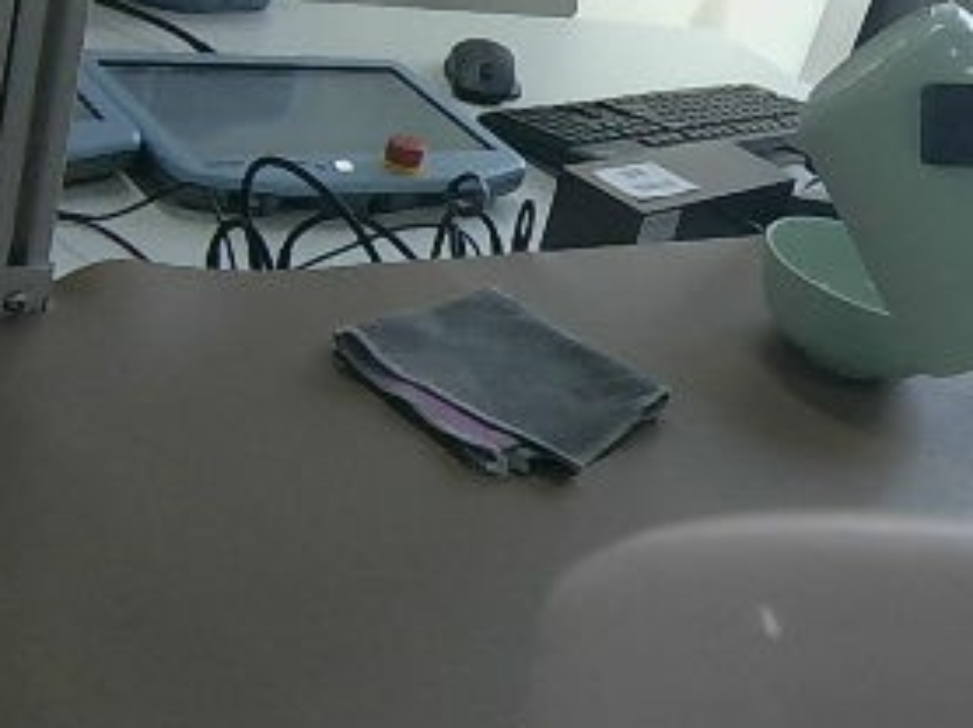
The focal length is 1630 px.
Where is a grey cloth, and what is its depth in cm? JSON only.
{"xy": [516, 393], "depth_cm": 77.5}
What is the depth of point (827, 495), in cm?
80.3
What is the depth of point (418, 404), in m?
0.745
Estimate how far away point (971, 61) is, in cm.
43.8
